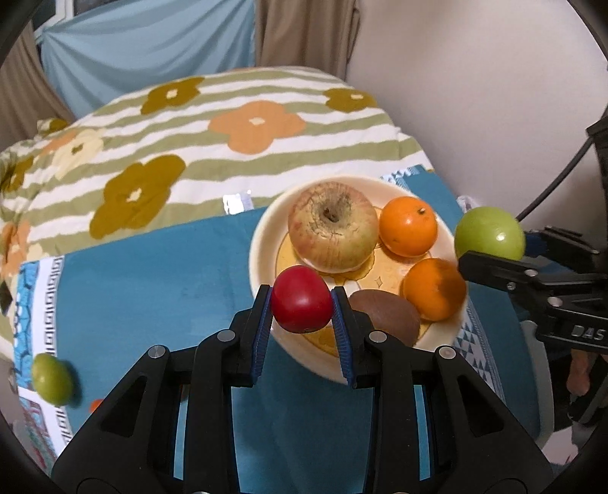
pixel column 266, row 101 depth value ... 71.0 cm
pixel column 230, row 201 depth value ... 47.3 cm
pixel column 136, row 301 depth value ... 17.0 cm
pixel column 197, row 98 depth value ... 70.4 cm
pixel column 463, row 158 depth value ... 64.9 cm
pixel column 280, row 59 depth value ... 100.5 cm
